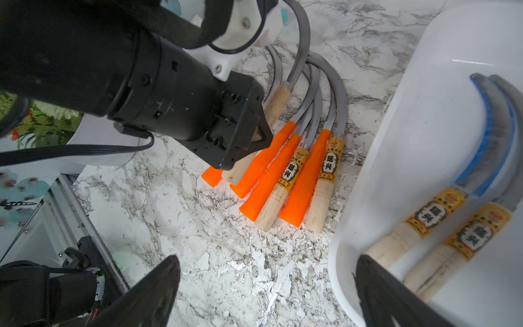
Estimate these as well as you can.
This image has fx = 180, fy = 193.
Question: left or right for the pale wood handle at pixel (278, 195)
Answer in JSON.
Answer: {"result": "right"}

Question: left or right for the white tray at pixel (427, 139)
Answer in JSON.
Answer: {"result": "right"}

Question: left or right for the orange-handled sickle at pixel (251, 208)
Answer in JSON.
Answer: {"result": "left"}

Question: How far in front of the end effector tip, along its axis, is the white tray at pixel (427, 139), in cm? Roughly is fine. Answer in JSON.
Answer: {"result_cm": 17}

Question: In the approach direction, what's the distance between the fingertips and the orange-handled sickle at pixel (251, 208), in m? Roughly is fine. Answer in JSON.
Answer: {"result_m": 0.16}

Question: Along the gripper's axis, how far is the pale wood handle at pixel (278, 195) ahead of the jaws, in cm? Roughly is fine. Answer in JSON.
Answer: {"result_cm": 15}

